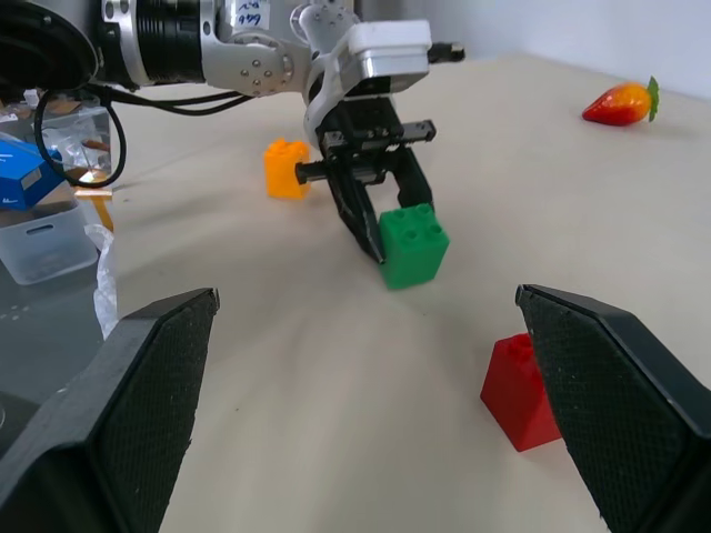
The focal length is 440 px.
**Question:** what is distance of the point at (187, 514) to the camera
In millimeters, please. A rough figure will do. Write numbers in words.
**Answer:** One hundred sixty-five millimetres.

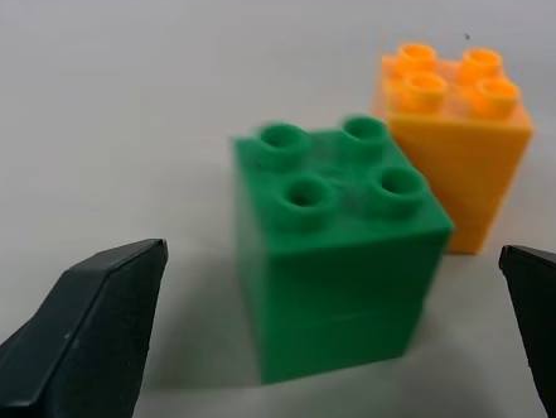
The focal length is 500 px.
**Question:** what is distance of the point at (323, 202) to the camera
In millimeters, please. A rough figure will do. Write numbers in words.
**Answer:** Eighty-eight millimetres.

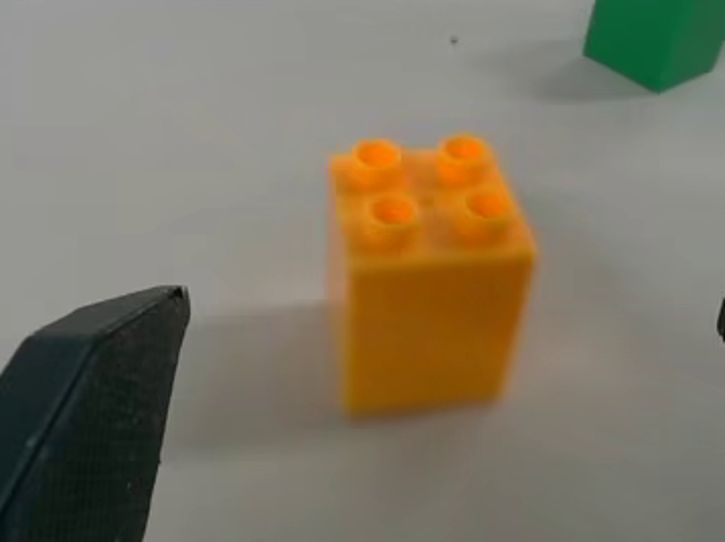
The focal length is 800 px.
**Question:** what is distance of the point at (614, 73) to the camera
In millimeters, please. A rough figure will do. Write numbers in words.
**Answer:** Two hundred fifty-eight millimetres.

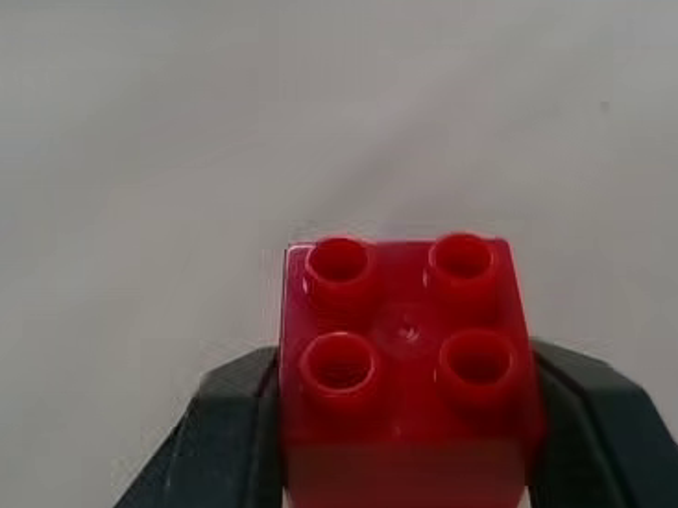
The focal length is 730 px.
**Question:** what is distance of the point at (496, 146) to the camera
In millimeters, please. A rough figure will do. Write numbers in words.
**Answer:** One hundred sixty-five millimetres.

